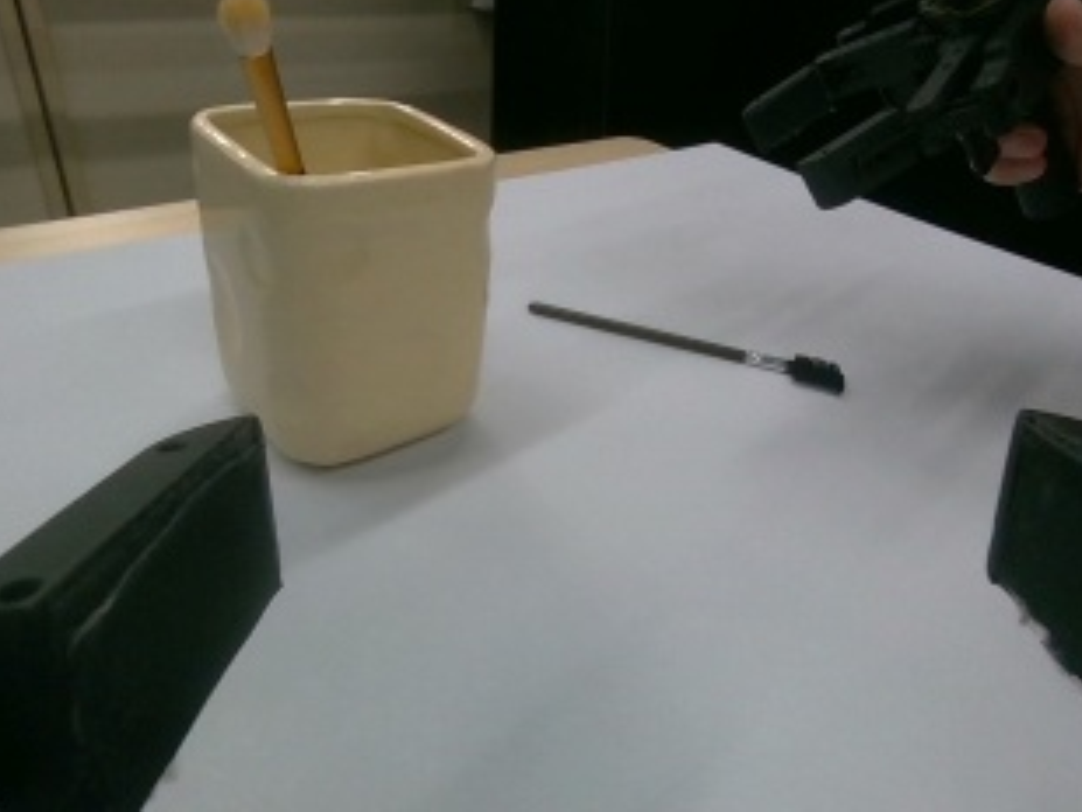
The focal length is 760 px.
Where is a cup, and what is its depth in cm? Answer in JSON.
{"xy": [341, 288], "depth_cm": 23.1}
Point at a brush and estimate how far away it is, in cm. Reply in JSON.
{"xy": [670, 341], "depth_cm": 38.3}
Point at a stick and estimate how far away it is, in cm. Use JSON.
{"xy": [260, 78], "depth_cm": 19.3}
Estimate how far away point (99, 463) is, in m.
0.265
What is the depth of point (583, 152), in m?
0.708
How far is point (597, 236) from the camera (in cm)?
49.1
